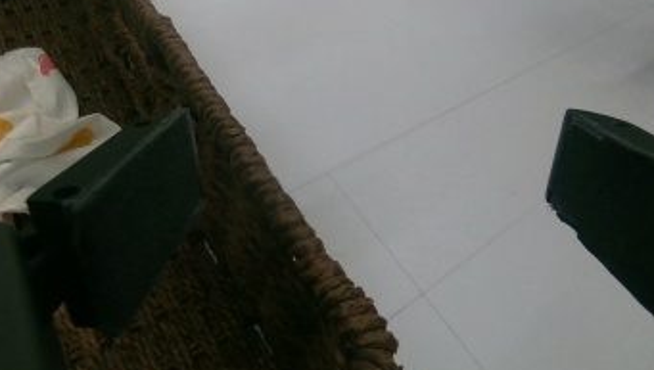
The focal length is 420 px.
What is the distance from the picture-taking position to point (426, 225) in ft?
0.828

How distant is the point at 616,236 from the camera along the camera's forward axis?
7.4 cm

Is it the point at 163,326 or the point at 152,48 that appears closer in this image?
the point at 152,48

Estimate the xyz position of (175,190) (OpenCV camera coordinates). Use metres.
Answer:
(-0.031, 0.001, 0.086)

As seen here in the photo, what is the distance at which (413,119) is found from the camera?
0.298m

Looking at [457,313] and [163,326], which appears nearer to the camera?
[163,326]

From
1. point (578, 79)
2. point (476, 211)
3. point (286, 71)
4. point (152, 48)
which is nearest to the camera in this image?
point (152, 48)

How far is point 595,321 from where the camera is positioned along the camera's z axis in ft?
0.757

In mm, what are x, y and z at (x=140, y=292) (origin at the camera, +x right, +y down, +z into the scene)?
(-34, 19, 77)

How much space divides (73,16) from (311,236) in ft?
0.989

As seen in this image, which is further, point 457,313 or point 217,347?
point 457,313

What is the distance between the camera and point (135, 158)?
7.3 cm

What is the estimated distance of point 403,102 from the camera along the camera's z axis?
1.004ft

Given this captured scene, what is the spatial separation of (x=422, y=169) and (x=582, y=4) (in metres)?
0.305

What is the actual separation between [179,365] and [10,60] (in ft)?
0.679

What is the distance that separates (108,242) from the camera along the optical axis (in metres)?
0.068

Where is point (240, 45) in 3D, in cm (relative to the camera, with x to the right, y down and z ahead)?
(-6.6, -10.8, 32.0)

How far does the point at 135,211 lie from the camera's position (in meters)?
0.074

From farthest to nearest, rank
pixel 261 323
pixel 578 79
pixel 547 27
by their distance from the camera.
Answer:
pixel 547 27 > pixel 578 79 > pixel 261 323

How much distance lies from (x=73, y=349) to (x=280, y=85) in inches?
7.82

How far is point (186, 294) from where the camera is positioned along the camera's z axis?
0.210 meters

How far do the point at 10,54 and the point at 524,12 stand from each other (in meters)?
0.419

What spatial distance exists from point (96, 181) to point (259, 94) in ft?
0.775
